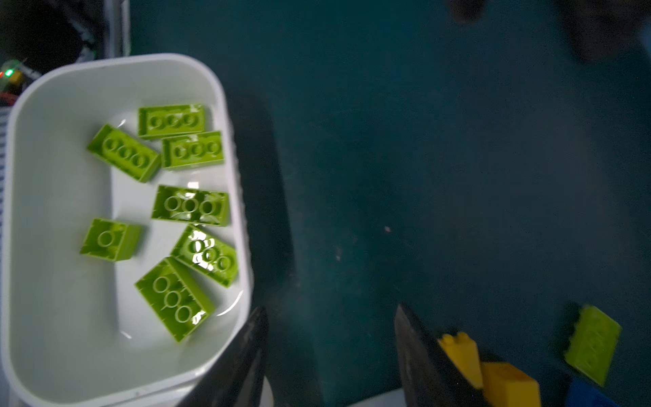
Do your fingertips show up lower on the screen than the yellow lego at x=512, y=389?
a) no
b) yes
a
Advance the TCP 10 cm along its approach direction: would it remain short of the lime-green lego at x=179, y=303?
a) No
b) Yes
a
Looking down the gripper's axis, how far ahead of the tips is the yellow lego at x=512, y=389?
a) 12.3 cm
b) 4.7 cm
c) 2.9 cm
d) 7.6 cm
b
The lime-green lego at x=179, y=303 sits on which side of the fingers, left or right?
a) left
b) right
a
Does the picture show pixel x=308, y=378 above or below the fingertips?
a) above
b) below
b
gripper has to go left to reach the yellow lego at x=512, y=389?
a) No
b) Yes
a
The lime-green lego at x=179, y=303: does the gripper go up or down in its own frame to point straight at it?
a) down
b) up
a
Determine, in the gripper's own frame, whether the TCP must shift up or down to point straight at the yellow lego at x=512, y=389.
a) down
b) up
a
